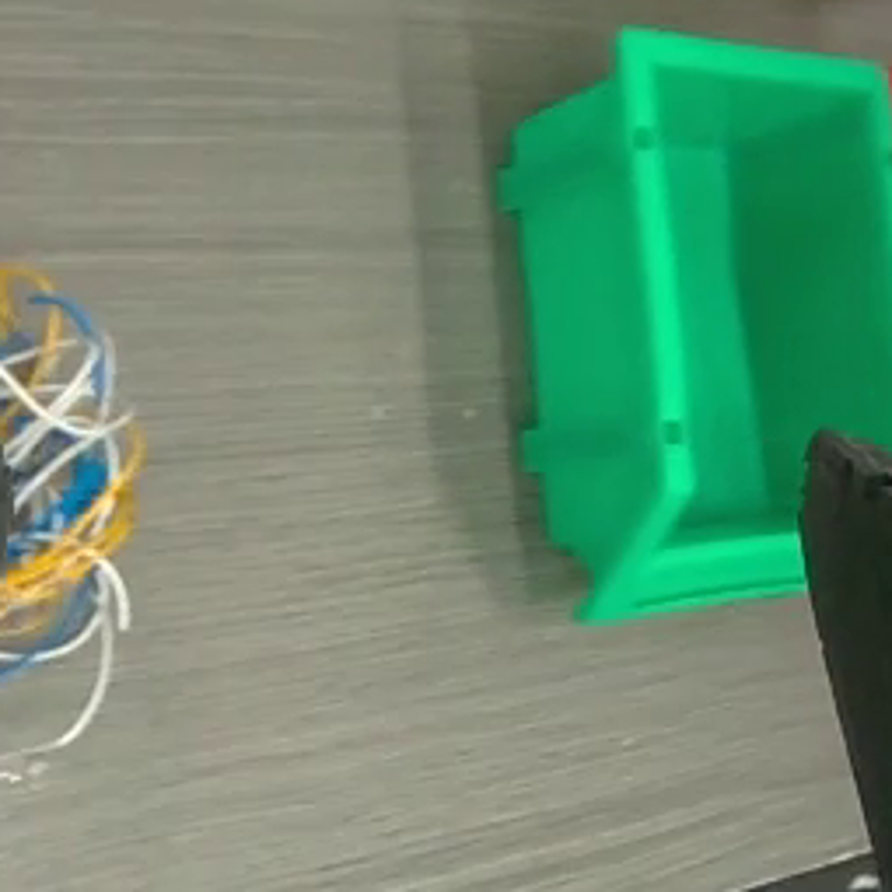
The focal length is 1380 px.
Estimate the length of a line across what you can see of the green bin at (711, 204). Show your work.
Actual span ≈ 18.8 cm
Edge pixels: (674, 36), (756, 597)
Span in pixels = √((756 − 674)² + (597 − 36)²) = 567 px
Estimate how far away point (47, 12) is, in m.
0.410
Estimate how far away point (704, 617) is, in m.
0.491
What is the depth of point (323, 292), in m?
0.439
